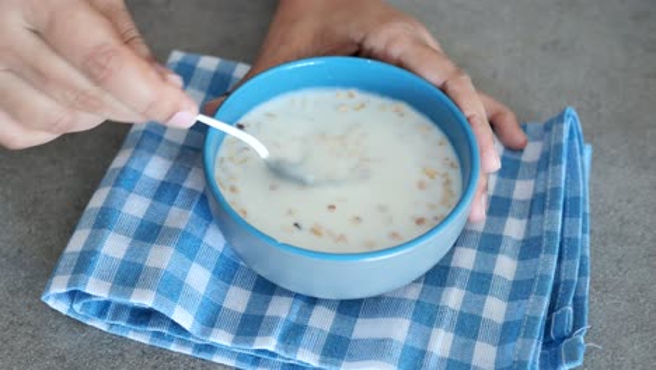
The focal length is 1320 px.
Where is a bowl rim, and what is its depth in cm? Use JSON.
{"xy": [352, 255], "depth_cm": 65.6}
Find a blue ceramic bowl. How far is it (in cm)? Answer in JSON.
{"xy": [324, 264], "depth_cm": 65.9}
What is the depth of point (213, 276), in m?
0.710
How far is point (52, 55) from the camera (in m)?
0.635
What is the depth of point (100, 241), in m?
0.712
